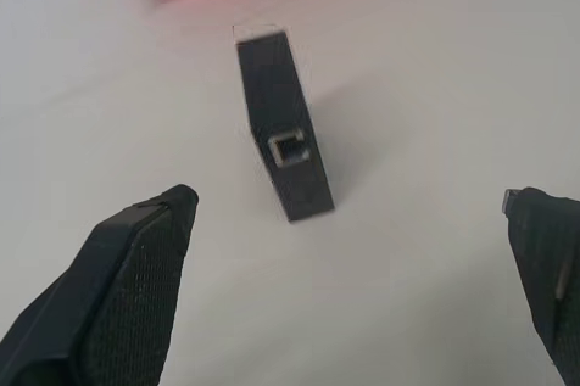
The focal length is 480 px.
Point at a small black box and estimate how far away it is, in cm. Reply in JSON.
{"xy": [280, 124], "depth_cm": 13.7}
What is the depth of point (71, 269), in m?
0.07
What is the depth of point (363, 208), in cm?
16.6
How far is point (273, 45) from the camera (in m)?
0.16
